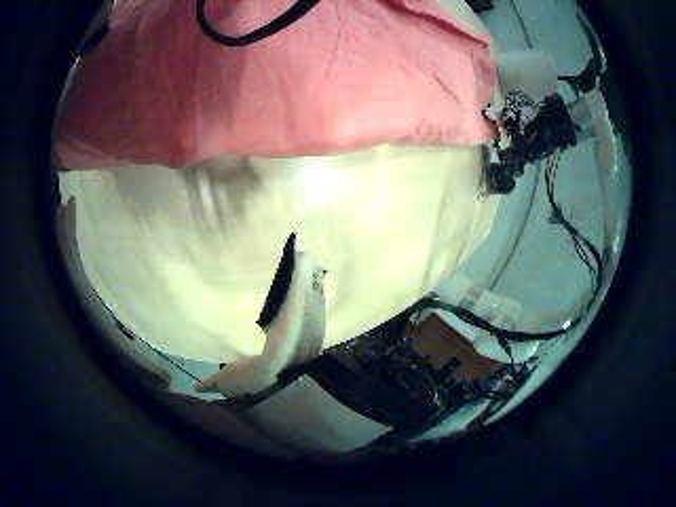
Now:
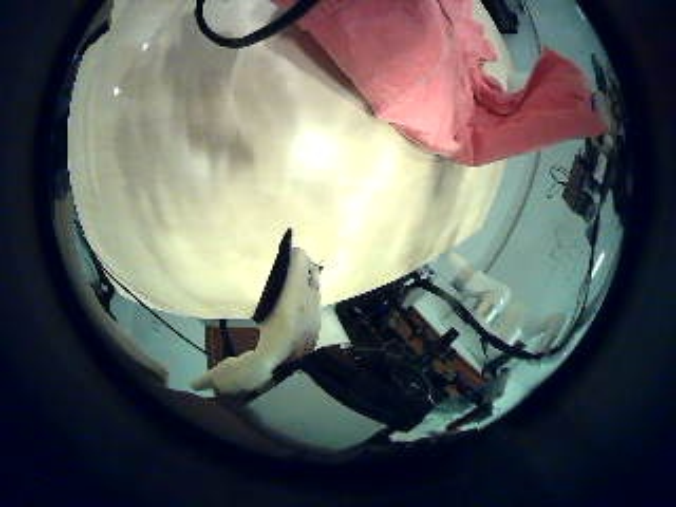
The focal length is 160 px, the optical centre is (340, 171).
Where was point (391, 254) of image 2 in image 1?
[367, 310]
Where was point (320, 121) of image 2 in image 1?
[210, 237]
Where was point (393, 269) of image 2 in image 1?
[377, 317]
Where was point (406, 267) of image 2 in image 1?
[395, 310]
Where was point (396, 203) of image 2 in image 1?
[349, 277]
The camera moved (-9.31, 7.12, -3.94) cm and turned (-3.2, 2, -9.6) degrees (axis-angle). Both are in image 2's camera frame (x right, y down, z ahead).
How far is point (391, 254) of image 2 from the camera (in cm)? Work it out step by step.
Match in image 1: (367, 310)
Lens distortion: too large to triangulate
Estimated depth ≈ 25.8 cm
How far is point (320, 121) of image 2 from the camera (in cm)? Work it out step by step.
Match in image 1: (210, 237)
Lens distortion: too large to triangulate
Estimated depth ≈ 13.4 cm
